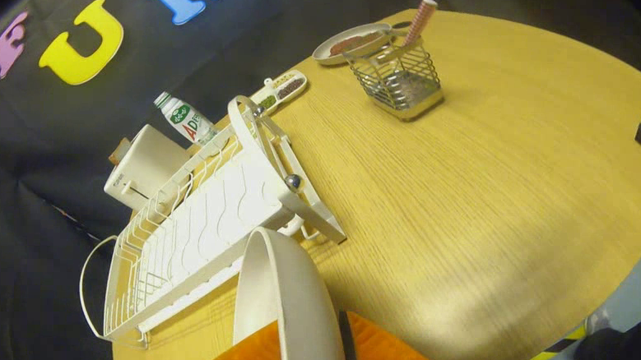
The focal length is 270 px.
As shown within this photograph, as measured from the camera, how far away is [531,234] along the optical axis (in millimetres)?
154

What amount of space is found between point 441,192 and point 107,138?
3.116 ft

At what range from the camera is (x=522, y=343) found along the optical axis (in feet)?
0.349

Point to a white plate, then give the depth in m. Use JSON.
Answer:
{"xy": [292, 331], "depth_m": 0.080}

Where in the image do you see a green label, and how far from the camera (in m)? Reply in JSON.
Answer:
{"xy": [185, 117], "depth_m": 0.488}

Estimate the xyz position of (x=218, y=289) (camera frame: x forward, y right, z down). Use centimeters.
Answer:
(29.4, -13.0, 15.5)

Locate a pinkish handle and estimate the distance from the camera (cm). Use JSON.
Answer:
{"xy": [420, 20], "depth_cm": 18.1}

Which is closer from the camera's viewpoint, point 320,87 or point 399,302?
point 399,302

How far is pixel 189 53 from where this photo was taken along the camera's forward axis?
26.04 inches

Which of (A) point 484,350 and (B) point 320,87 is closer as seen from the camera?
(A) point 484,350

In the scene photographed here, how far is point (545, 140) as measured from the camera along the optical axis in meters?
0.190

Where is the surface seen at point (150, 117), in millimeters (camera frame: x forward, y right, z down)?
(717, -538, -245)

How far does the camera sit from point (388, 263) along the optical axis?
20.8 centimetres

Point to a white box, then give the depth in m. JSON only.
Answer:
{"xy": [146, 165], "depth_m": 0.445}

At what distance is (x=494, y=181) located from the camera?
20.0 cm

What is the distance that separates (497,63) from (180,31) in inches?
31.77

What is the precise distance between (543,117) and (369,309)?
0.280 m

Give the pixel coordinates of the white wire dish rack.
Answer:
[202, 233]

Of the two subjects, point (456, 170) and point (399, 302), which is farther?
point (456, 170)

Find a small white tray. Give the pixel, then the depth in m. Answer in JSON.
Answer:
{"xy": [282, 90], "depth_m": 0.570}

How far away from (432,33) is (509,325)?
1.883 ft

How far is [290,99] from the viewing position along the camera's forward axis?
525 mm

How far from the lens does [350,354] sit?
8.6cm
